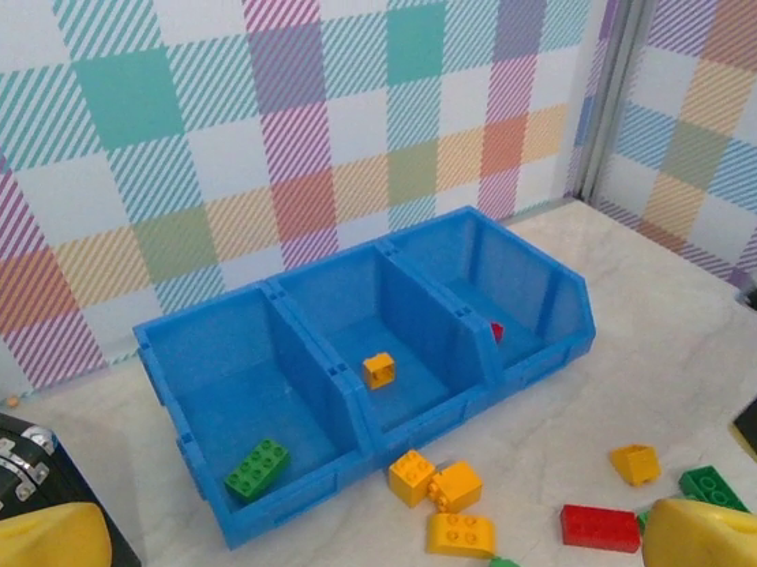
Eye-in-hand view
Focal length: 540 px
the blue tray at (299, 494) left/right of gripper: left
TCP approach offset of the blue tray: 11.7 inches
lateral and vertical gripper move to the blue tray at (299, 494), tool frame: 2.5 inches to the left; 10.7 inches down
